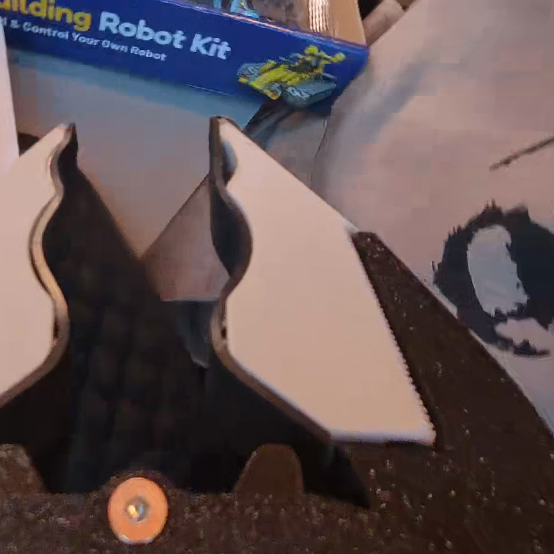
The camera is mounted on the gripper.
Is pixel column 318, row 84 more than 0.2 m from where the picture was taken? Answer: yep
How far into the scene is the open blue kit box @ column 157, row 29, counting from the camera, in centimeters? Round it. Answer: That's 25 cm.
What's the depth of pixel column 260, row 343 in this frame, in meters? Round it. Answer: That's 0.08 m.
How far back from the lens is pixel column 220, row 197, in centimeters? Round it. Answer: 11 cm, roughly.
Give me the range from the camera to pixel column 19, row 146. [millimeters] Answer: About 223 mm from the camera.
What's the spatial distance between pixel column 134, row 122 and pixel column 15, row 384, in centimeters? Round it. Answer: It's about 24 cm.
